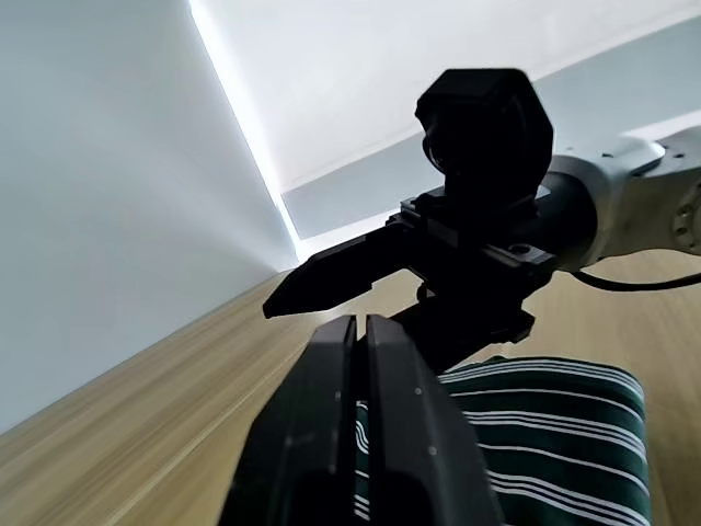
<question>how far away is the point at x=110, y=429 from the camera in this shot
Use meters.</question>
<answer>Its depth is about 0.397 m.</answer>
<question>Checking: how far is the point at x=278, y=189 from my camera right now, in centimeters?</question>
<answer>96.1 cm.</answer>
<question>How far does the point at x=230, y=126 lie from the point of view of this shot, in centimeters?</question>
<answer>Around 87.3 cm.</answer>
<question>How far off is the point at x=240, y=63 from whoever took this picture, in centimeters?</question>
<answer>Approximately 86.1 cm.</answer>
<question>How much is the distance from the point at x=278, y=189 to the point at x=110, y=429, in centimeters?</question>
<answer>The distance is about 72.7 cm.</answer>
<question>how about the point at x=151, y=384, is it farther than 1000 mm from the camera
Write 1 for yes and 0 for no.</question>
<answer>0</answer>
